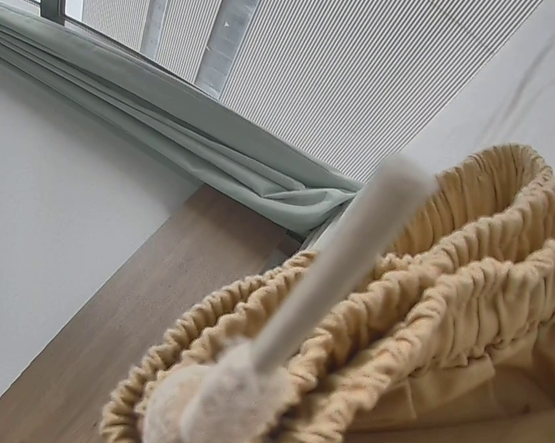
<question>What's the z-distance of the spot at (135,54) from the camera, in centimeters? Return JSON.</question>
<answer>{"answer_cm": 123.1}</answer>
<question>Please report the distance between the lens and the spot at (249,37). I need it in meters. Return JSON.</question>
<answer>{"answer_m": 1.063}</answer>
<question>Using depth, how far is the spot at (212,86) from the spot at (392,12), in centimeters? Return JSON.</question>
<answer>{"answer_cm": 65.6}</answer>
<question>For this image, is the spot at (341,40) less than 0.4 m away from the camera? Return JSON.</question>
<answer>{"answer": false}</answer>
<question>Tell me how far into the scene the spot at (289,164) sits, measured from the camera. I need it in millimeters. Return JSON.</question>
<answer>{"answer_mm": 1185}</answer>
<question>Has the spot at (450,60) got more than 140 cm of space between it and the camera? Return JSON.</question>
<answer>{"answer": false}</answer>
